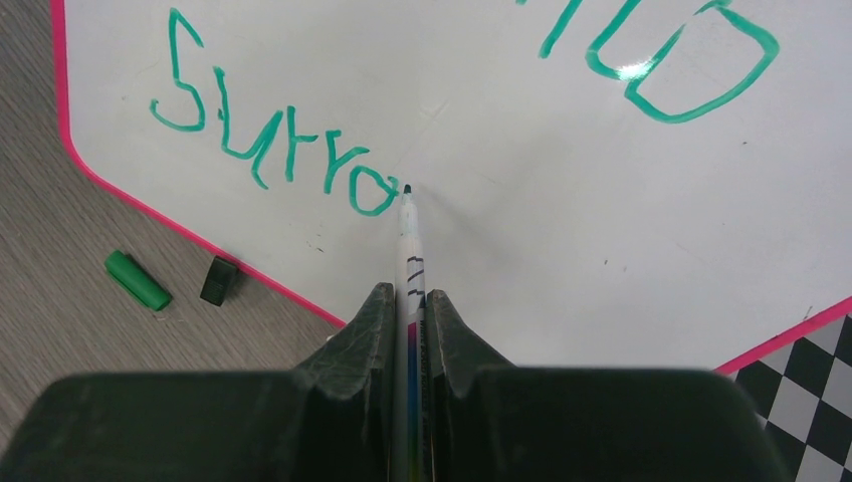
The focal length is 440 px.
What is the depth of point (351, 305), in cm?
24.4
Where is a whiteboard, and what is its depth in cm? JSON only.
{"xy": [613, 138], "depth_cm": 16.0}
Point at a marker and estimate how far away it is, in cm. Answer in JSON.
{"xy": [406, 436], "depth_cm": 9.8}
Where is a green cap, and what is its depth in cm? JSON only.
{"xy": [126, 271], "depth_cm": 25.3}
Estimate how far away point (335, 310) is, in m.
0.250
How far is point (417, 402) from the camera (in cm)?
10.3
